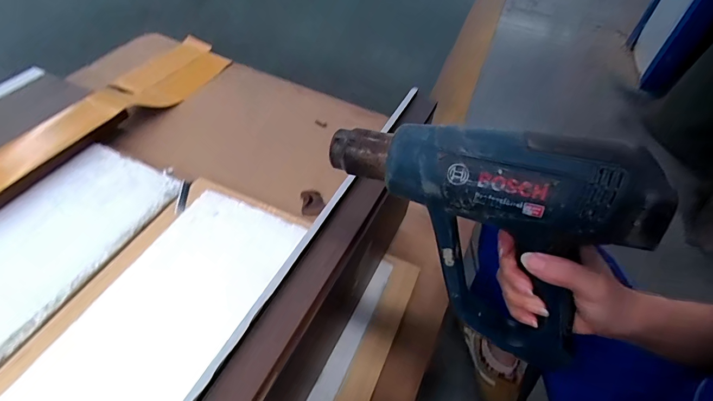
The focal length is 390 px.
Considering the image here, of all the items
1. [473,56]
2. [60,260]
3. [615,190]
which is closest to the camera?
[615,190]

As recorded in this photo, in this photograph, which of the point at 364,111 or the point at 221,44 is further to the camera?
the point at 221,44

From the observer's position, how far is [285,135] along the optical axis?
3.496 ft

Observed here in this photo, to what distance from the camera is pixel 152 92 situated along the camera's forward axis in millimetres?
1076

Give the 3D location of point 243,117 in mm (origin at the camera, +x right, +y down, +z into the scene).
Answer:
(-301, -221, 1045)

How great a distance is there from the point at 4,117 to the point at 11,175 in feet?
0.532

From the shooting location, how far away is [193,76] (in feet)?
3.669

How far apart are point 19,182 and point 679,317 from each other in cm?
124.1

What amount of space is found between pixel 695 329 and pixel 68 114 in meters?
1.174

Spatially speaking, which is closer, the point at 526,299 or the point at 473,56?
the point at 526,299

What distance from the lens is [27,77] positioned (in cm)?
95.7

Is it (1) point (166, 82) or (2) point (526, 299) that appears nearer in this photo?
(2) point (526, 299)

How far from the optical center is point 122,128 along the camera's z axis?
0.963 metres

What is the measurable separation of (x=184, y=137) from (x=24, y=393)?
0.623 meters

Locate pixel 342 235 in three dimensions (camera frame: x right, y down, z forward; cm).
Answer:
(-1.5, 3.8, 42.4)

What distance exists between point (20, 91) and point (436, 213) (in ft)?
3.688

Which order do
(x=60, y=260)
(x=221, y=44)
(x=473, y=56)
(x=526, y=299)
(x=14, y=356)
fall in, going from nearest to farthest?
(x=526, y=299), (x=14, y=356), (x=60, y=260), (x=473, y=56), (x=221, y=44)

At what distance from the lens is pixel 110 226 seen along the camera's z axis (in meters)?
0.826

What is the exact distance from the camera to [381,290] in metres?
0.732

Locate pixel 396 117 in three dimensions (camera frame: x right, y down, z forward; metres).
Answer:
(0.069, -0.143, 0.674)

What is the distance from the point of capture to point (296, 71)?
2057 mm

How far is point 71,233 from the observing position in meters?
0.816

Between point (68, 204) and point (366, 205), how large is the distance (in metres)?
0.758
